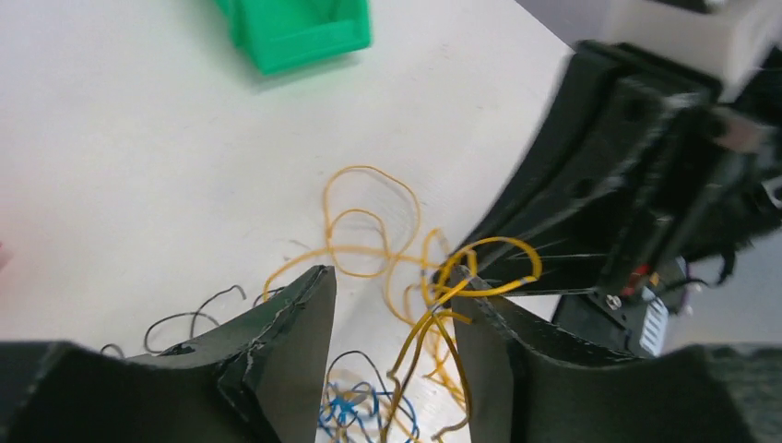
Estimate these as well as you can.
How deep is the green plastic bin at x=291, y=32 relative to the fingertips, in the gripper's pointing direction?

Approx. 27.2 centimeters.

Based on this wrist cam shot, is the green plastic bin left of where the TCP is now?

Yes.

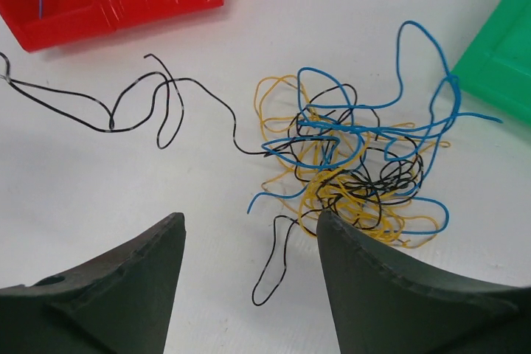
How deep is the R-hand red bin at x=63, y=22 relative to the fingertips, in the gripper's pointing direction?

Approx. 26.0 centimeters.

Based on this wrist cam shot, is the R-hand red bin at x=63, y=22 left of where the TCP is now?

Yes.

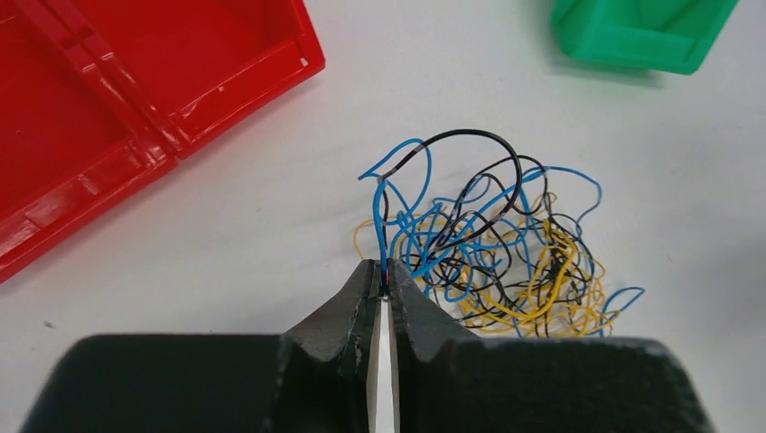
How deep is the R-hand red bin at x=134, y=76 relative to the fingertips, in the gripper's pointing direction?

Approx. 10.9 centimeters.

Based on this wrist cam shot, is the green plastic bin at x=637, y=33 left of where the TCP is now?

No.

